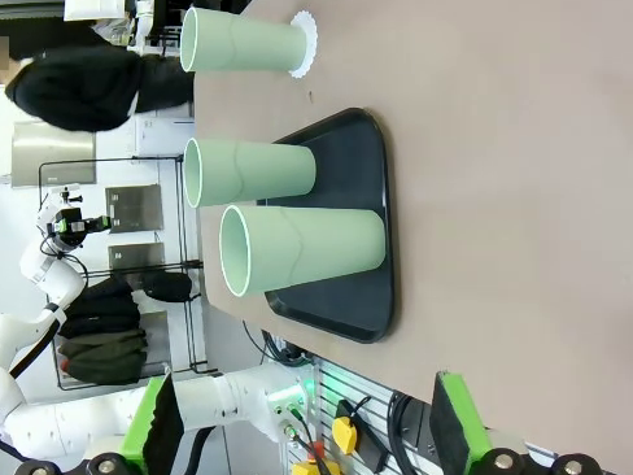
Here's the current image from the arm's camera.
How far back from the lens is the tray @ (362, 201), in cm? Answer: The camera is 52.4 centimeters from the tray @ (362, 201).
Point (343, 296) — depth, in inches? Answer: Around 22.6 inches.
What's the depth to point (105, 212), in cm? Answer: Depth: 385.9 centimeters.
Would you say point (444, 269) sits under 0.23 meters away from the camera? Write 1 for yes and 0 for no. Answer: 0
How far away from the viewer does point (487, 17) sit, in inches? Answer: I'd estimate 13.6 inches.
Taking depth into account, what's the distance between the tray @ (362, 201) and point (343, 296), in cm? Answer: Best guess: 12.5 centimeters.
